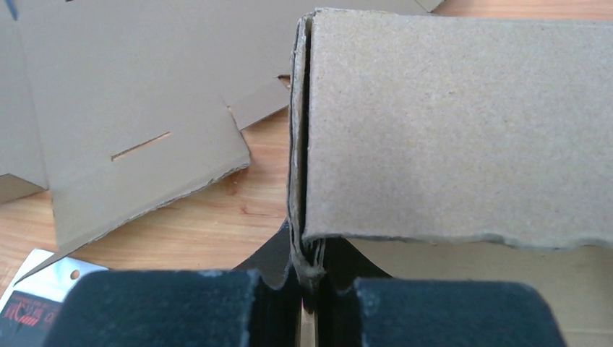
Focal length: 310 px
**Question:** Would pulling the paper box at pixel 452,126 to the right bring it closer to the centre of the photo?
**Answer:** No

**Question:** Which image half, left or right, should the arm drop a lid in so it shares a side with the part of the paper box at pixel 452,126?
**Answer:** Right

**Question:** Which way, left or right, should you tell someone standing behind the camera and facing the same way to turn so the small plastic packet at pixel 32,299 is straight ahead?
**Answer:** Left

